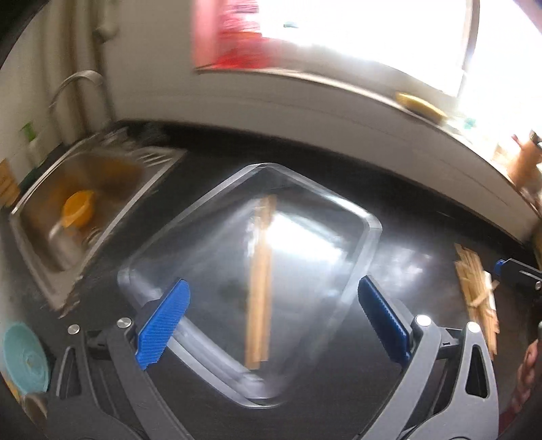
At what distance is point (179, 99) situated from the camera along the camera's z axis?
1.277 feet

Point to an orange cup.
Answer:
[78, 213]

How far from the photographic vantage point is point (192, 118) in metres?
0.422

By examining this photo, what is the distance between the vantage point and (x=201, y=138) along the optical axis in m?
0.436

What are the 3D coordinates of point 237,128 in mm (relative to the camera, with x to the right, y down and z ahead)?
(-71, -194, 414)

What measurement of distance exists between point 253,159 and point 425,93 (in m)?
0.409

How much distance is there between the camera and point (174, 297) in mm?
95

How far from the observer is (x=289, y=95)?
335 mm

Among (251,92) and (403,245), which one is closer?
(403,245)

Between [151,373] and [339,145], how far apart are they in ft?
1.531

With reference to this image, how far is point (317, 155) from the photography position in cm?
39.8

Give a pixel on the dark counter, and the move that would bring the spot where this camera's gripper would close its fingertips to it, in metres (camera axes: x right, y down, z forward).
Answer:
(399,237), offset (0.223, -0.004, 0.179)

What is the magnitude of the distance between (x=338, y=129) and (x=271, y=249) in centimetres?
26.1

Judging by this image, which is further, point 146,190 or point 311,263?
point 146,190

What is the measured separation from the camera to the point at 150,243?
0.206 metres

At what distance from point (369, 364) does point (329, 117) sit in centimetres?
39.4

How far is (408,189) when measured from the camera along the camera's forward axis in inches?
14.61

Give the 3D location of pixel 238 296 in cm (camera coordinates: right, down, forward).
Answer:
(-3.7, 8.8, 22.4)

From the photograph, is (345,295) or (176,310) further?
(345,295)
